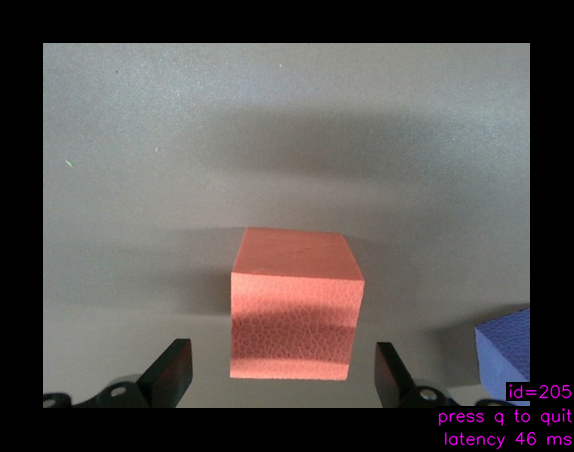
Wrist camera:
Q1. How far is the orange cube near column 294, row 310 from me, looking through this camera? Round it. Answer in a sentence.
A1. The distance between the lens and the orange cube near column 294, row 310 is 6 inches.

